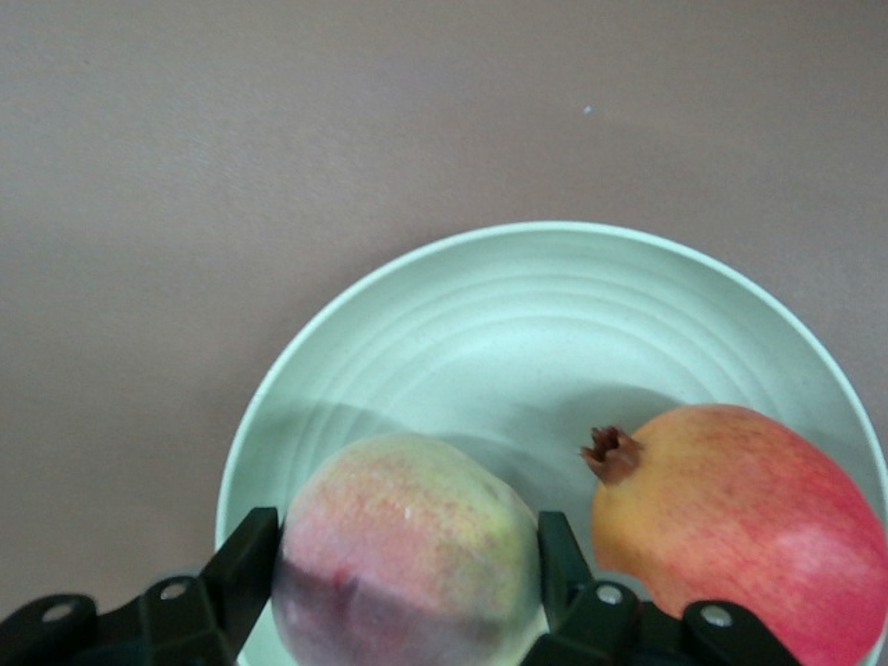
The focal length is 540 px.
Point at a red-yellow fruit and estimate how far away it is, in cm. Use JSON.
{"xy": [719, 505], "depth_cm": 13.7}
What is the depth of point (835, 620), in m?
0.128
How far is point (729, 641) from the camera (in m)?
0.094
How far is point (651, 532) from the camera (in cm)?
14.4
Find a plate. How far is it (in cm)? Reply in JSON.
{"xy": [501, 340], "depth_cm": 19.0}
